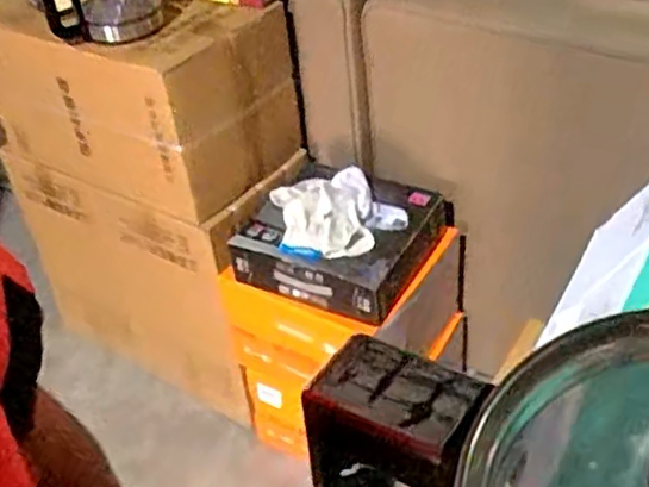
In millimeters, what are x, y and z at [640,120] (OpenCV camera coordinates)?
(488, -189, 1210)

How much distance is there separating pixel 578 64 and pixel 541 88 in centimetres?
7.5

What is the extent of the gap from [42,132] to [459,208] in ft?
2.651

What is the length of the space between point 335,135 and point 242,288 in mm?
367

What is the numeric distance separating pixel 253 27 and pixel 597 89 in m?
0.578

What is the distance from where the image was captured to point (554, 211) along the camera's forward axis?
140.3 cm

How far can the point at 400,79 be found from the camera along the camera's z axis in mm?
1378

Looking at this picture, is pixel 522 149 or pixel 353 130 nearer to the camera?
pixel 522 149

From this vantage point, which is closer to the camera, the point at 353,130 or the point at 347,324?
the point at 347,324

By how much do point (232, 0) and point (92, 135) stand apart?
34.9 cm

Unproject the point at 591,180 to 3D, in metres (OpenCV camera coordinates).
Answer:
(0.453, -0.107, 1.335)

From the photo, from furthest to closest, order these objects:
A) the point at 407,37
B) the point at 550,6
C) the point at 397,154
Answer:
the point at 397,154 → the point at 407,37 → the point at 550,6

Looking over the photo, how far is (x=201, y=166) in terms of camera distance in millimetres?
1390

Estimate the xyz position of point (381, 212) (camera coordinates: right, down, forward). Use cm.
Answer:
(9.9, -5.4, 137.1)

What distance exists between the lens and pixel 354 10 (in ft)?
4.356

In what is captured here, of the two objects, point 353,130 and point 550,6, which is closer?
point 550,6

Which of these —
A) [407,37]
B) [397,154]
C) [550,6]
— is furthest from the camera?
[397,154]

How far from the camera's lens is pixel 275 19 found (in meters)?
1.372

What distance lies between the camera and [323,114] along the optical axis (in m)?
1.550

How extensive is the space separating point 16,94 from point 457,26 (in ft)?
2.715

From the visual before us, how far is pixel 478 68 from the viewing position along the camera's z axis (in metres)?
1.287

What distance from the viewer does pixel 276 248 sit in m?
1.317

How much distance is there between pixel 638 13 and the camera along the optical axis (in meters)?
1.091
